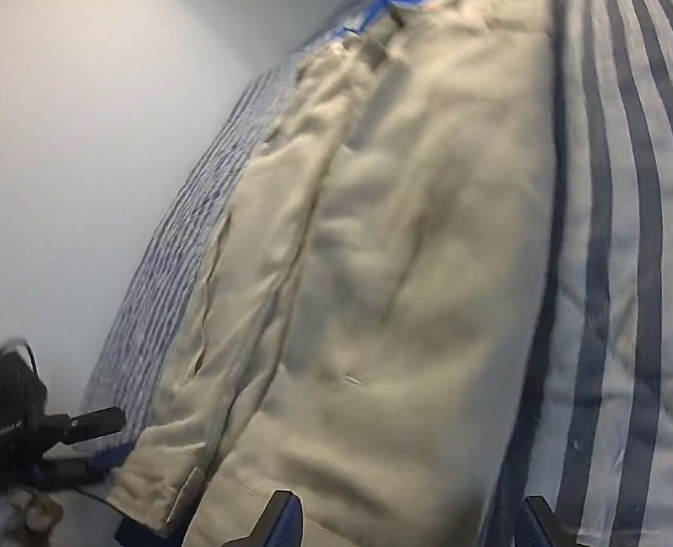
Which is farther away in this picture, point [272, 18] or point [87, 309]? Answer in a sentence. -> The farther one is point [272, 18].
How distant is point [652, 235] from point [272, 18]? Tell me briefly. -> roughly 106.6cm
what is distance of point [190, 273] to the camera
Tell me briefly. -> Roughly 51.2cm from the viewpoint.
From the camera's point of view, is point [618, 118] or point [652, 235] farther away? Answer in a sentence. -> That's point [618, 118].
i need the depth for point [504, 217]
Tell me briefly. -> 18.5cm or so.
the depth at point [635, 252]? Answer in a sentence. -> The camera is 15.5cm from point [635, 252].
